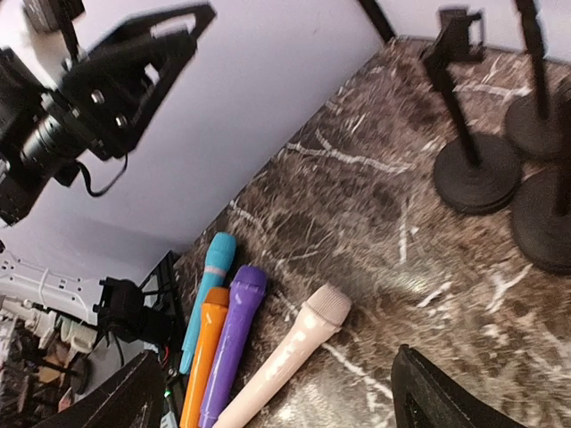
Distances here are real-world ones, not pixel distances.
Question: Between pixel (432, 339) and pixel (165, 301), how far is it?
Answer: about 0.48 metres

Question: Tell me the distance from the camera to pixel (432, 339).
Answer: about 0.25 metres

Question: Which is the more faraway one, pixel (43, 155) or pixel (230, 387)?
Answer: pixel (230, 387)

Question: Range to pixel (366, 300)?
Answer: about 0.32 metres

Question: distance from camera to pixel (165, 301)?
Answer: about 0.55 metres

